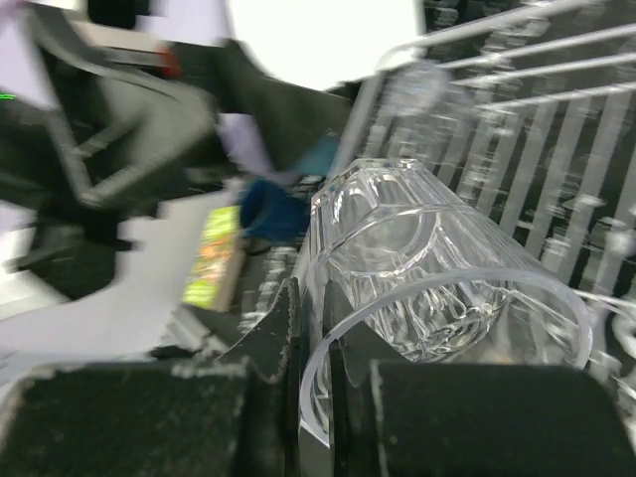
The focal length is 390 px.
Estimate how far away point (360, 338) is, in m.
0.091
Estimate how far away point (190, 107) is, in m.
0.149
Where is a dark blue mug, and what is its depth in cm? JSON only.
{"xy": [274, 216], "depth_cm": 58.1}
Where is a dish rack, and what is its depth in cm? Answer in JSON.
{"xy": [544, 159], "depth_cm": 39.0}
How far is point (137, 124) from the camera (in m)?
0.169
